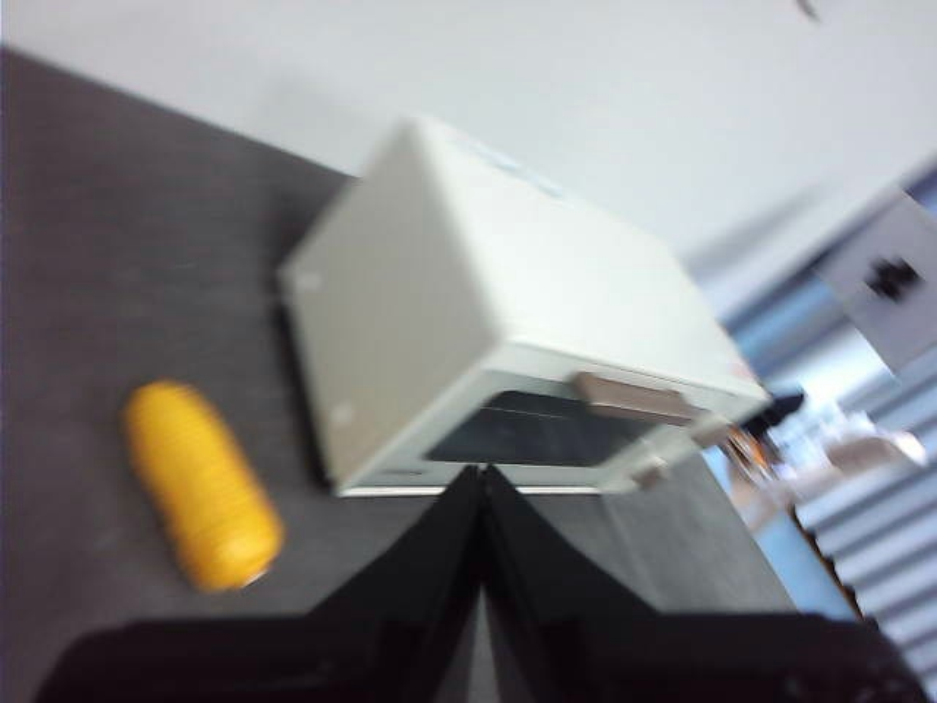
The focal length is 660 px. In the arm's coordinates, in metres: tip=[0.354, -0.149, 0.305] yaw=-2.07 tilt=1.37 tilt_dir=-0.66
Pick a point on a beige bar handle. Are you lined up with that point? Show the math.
Beige bar handle: at (612, 399)
Spot straight below the gripper: below the image
Gap right in the image ≈ 0.176 m
Gap up in the image ≈ 0.248 m
Image right, in the arm's axes = (cos(yaw), sin(yaw)) = (cos(-2.07), sin(-2.07)) = (-0.479, -0.878)
Image up, in the arm's axes = (-sin(yaw), cos(yaw)) = (0.878, -0.479)
Move = gap right × image right + gap up × image up = 0.176 × (-0.479, -0.878) + 0.248 × (0.878, -0.479) = (0.133, -0.273) m
Goal = tip + move = (0.354, -0.149) + (0.133, -0.273) = (0.487, -0.422) m
Length of the move = √(0.133² + (-0.273)²) = 0.304 m
Lined up (within 0.02 m)? 0.304 ≥ 0.02, so no
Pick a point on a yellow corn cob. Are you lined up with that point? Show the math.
Yellow corn cob: at (220, 516)
Spot straight below the gripper: below the image
Gap right in the image ≈ 0.004 m
Gap up in the image ≈ 0.164 m
Image right, in the arm's axes = (cos(yaw), sin(yaw)) = (cos(-2.07), sin(-2.07)) = (-0.479, -0.878)
Image up, in the arm's axes = (-sin(yaw), cos(yaw)) = (0.878, -0.479)
Move = gap right × image right + gap up × image up = 0.004 × (-0.479, -0.878) + 0.164 × (0.878, -0.479) = (0.142, -0.082) m
Goal = tip + move = (0.354, -0.149) + (0.142, -0.082) = (0.496, -0.231) m
Length of the move = √(0.142² + (-0.082)²) = 0.164 m
Lined up (within 0.02 m)? 0.164 ≥ 0.02, so no
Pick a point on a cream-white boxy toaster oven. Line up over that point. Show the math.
Cream-white boxy toaster oven: at (483, 321)
Spot straight below the gripper: below the image
Gap right in the image ≈ 0.066 m
Gap up in the image ≈ 0.230 m
Image right, in the arm's axes = (cos(yaw), sin(yaw)) = (cos(-2.07), sin(-2.07)) = (-0.479, -0.878)
Image up, in the arm's axes = (-sin(yaw), cos(yaw)) = (0.878, -0.479)
Move = gap right × image right + gap up × image up = 0.066 × (-0.479, -0.878) + 0.230 × (0.878, -0.479) = (0.170, -0.168) m
Goal = tip + move = (0.354, -0.149) + (0.170, -0.168) = (0.524, -0.317) m
Length of the move = √(0.170² + (-0.168)²) = 0.239 m
Lined up already (within 0.02 m)? 0.239 ≥ 0.02, so no
